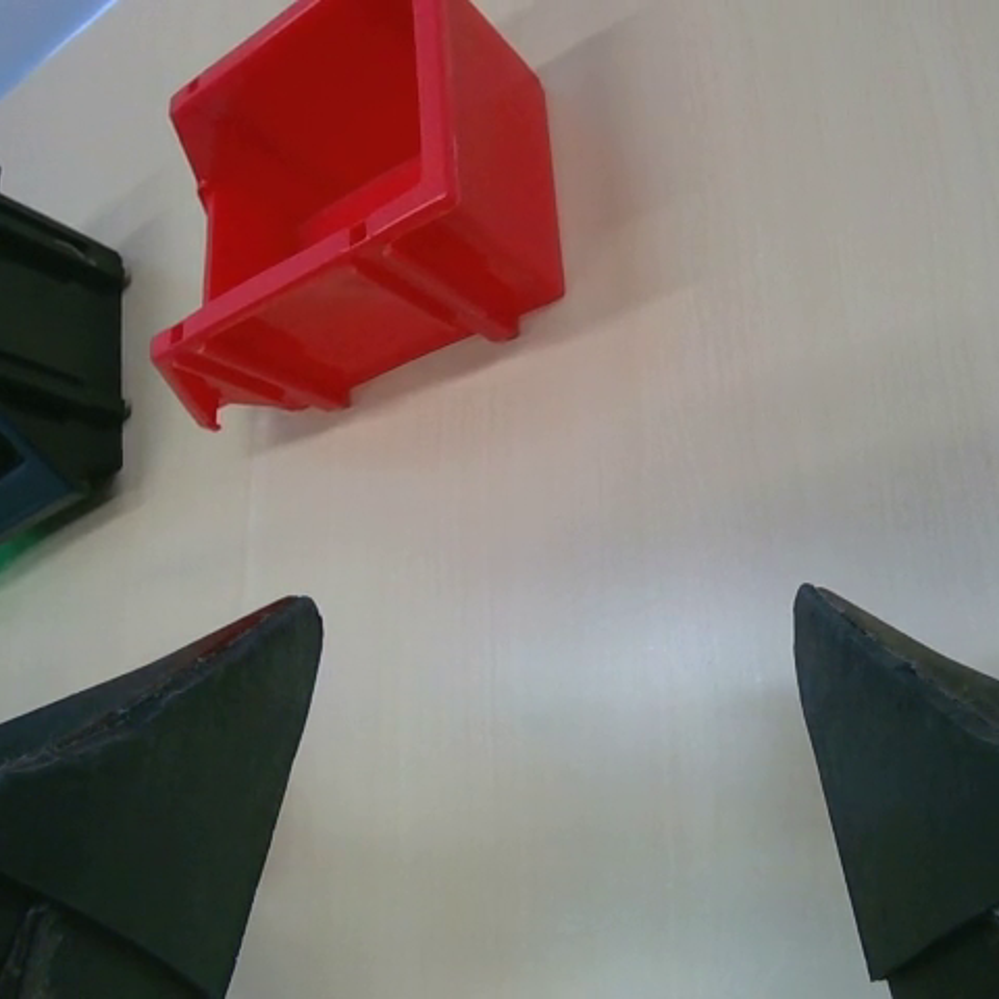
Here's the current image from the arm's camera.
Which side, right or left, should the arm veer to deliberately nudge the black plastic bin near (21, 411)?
left

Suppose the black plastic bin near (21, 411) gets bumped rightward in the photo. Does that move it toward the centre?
yes

